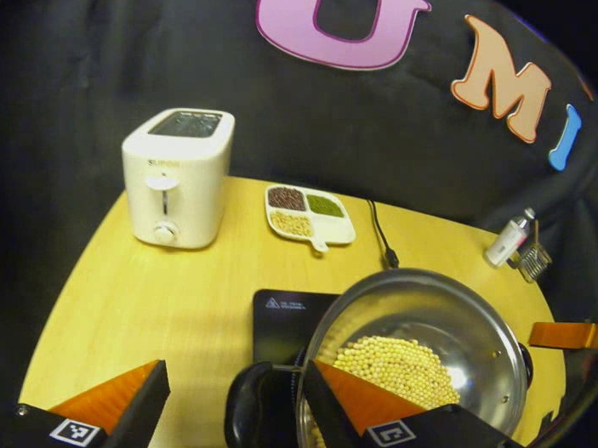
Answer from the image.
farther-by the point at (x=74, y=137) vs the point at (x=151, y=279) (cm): 14
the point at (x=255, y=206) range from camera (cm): 48
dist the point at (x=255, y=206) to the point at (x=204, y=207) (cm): 17
